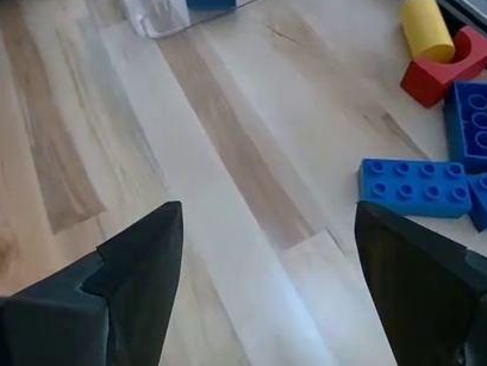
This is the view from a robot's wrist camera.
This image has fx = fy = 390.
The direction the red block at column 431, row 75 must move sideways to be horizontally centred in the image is left.
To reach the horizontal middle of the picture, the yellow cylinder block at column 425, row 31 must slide left.
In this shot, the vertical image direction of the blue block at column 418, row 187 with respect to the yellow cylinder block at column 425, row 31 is down.
